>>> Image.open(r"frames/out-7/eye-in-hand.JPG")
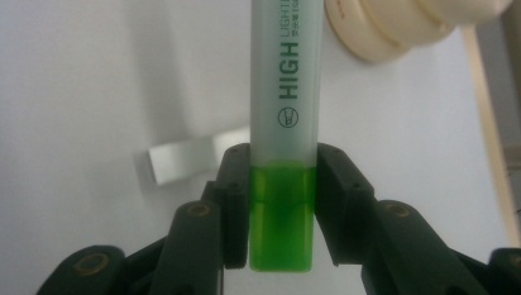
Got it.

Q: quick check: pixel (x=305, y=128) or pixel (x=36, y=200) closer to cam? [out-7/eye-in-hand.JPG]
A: pixel (x=305, y=128)
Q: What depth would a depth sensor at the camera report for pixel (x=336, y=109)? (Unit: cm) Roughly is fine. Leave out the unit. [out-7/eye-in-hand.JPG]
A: 22
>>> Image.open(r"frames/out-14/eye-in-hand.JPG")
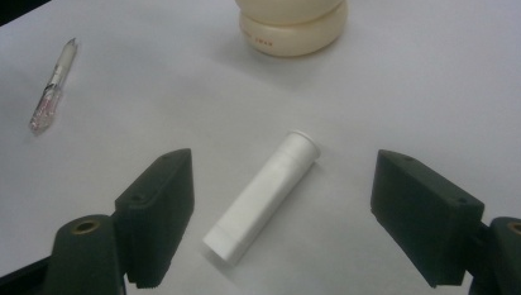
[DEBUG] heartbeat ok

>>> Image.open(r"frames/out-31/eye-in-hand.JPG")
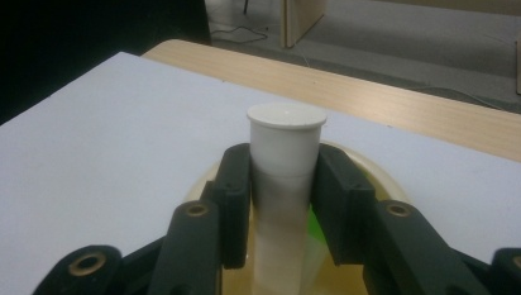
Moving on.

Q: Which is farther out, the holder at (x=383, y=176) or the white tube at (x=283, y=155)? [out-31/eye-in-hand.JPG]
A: holder
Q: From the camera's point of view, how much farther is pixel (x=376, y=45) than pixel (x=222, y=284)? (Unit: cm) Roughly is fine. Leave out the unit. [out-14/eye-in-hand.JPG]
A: 10
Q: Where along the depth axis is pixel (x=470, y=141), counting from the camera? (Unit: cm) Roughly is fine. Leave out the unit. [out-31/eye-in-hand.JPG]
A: 28
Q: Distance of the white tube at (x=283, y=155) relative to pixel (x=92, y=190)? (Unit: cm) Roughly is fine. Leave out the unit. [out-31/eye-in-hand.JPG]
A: 23
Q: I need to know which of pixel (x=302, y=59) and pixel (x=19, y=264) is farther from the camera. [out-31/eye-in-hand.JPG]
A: pixel (x=302, y=59)
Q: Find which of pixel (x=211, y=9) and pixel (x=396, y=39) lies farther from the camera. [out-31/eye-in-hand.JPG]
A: pixel (x=211, y=9)
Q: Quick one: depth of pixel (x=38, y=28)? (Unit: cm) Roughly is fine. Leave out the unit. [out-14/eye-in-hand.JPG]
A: 36
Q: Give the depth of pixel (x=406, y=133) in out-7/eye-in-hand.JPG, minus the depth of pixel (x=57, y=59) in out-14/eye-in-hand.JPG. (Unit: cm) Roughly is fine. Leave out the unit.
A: -4
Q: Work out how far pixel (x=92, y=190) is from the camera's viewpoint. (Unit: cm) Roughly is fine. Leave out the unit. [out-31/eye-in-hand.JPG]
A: 24
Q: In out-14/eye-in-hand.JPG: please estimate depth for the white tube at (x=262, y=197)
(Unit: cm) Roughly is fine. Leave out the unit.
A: 16
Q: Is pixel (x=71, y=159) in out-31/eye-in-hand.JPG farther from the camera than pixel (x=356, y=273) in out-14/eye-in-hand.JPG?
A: yes
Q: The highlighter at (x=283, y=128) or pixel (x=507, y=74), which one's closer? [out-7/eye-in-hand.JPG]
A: highlighter at (x=283, y=128)
